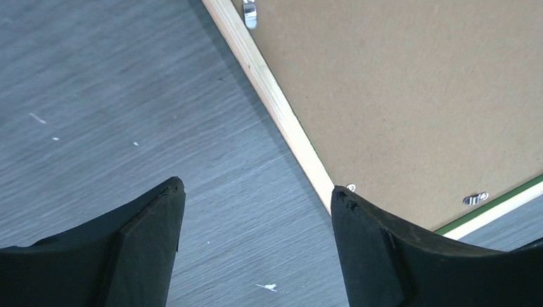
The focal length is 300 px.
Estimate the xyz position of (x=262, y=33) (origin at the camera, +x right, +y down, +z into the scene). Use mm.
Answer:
(-6, -84, 210)

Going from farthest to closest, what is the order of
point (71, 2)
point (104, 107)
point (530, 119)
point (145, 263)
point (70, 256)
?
point (530, 119), point (104, 107), point (71, 2), point (145, 263), point (70, 256)

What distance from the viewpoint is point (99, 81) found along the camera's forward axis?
206mm

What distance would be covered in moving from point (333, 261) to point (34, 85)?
29.0cm

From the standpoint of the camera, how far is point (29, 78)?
19.8cm

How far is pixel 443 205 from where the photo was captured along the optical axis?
29.4cm

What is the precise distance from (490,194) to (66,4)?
0.386 m

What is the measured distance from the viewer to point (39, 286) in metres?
0.053

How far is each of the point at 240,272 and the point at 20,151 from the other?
0.206m

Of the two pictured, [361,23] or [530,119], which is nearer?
[361,23]

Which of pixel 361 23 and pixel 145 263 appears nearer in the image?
pixel 145 263

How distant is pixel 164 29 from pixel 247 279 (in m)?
0.232

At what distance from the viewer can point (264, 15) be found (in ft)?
0.675

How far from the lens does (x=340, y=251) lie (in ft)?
0.428

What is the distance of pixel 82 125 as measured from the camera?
215 millimetres

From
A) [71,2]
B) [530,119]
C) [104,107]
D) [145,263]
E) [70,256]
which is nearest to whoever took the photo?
[70,256]

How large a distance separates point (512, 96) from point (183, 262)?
0.322m

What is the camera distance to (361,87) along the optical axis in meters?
0.236

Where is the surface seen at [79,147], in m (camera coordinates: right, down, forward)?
(-0.143, -0.005, 0.221)

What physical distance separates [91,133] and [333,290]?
272 mm

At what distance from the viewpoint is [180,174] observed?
24.2cm

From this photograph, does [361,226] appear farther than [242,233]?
No

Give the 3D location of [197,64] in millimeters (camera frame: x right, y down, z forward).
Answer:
(-52, -63, 212)
